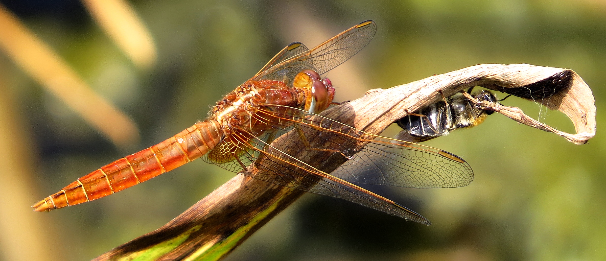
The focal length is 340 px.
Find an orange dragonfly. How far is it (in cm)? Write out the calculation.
Pixel: (278, 117)
Opposite edges: (35, 204), (466, 162)
Size in pixels = sqrt((466 - 35)^2 + (204 - 162)^2) = 433 px
Actual size: about 5.3 cm
Depth = focal length * actual size / size in pixels = 340 * 5.3 / 433 = 4.2 cm
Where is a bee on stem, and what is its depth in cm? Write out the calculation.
Pixel: (444, 116)
Opposite edges: (397, 137), (506, 97)
Size in pixels = sqrt((506 - 397)^2 + (137 - 97)^2) = 116 px
Actual size: about 1.4 cm
Depth = focal length * actual size / size in pixels = 340 * 1.4 / 116 = 4.1 cm
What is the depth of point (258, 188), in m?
0.038
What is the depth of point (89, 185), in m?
0.040
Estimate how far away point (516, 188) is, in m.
0.063
